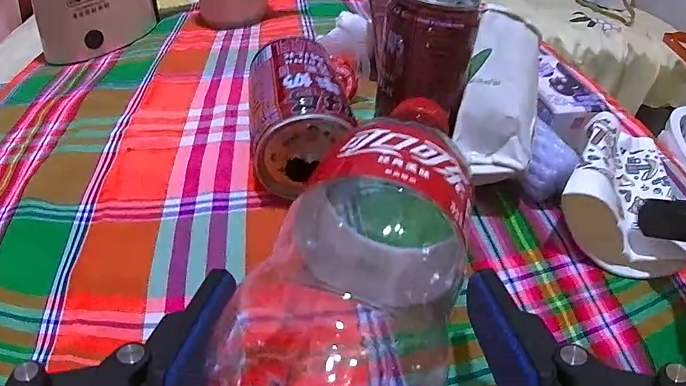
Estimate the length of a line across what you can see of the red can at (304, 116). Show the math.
Physical span: about 4.7 cm
Edges: (249, 119), (353, 115)
Span in the image = sqrt((353 - 249)^2 + (119 - 115)^2) = 104 px
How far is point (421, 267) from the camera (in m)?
0.094
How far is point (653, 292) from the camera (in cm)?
14.5
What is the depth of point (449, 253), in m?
0.101
